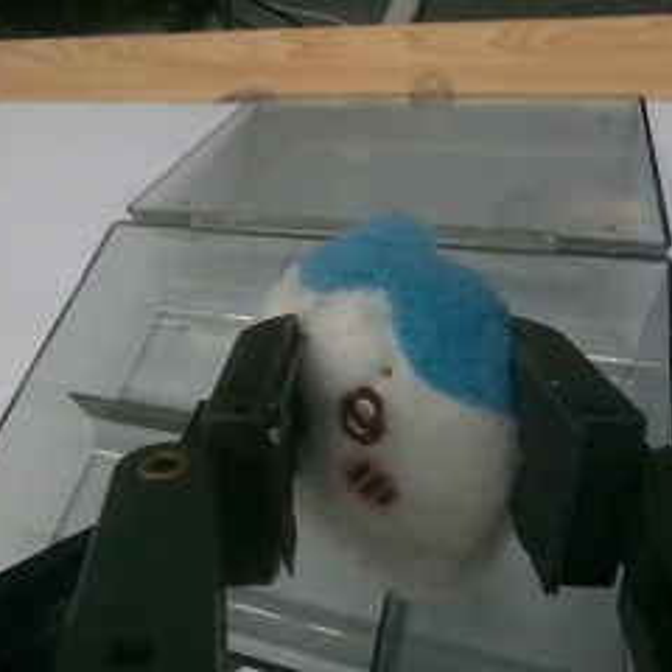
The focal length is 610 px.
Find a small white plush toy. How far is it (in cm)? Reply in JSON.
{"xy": [407, 446], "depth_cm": 9.0}
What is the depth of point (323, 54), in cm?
36.5
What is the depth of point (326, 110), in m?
0.297
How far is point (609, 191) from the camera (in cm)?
21.5
